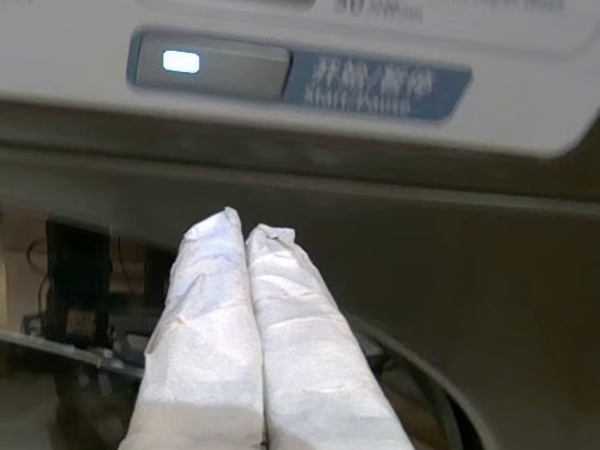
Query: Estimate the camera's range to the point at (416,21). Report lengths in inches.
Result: 5 inches.
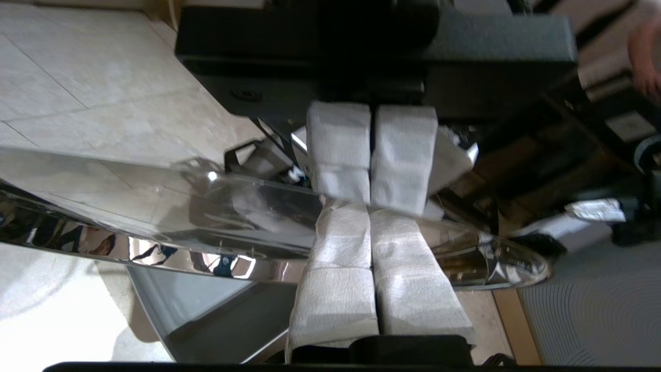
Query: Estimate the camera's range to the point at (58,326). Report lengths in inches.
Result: 25 inches.
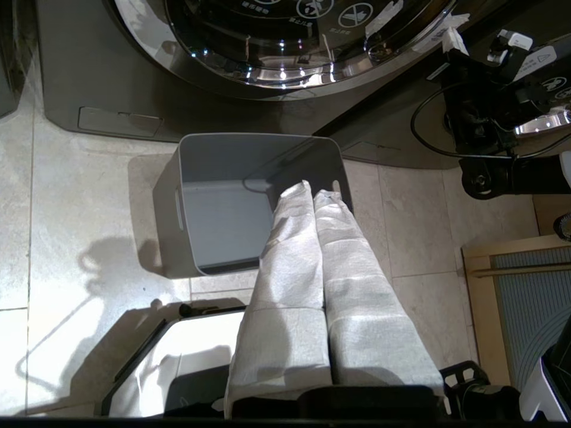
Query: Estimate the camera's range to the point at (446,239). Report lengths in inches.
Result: 58 inches.
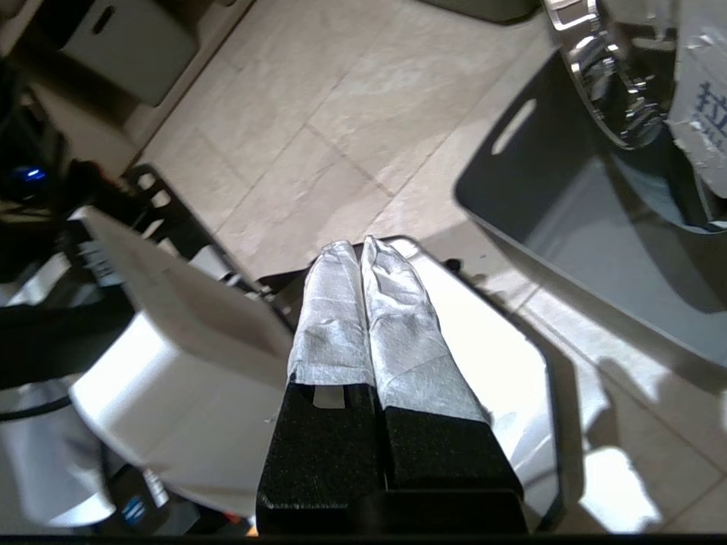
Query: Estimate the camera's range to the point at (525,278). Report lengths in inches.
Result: 33 inches.
